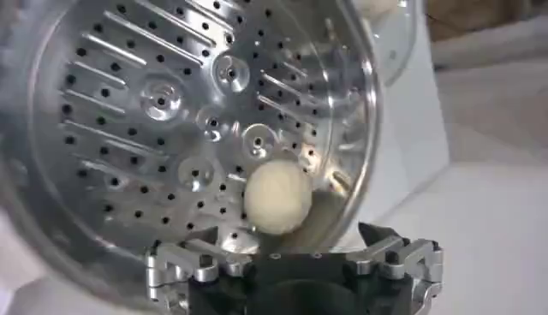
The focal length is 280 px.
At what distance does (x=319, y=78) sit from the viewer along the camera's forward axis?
1.031ft

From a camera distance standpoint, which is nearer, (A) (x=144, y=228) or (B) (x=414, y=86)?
(A) (x=144, y=228)

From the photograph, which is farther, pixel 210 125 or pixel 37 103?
pixel 210 125

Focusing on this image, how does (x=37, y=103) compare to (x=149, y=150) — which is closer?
(x=37, y=103)

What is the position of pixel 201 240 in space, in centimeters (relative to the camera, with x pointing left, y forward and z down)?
(3.9, 14.7, 4.0)

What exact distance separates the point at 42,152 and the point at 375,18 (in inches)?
19.44

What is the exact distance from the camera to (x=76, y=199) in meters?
0.224

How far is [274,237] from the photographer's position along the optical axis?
30.2 centimetres

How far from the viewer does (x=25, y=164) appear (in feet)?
0.644

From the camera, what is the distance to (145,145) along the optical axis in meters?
0.249

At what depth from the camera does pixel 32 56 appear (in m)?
0.196

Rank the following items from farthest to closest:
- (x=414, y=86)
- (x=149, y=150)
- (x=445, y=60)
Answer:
(x=445, y=60) > (x=414, y=86) > (x=149, y=150)

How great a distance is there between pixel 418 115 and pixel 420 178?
14.4cm

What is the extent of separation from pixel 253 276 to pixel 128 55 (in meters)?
0.208

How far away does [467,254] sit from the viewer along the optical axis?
46.5cm

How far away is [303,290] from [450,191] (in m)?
0.637

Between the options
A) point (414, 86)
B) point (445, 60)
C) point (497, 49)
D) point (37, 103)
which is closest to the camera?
point (37, 103)

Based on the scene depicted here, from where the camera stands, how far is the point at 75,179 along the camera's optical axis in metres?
0.224

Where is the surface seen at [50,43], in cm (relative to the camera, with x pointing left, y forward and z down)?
(16.4, 20.3, -8.7)

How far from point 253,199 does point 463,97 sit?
3.674 ft

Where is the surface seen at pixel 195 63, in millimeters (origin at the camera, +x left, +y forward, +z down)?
(75, 260, -91)

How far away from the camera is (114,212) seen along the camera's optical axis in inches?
9.51

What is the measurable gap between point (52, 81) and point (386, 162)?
1.841ft
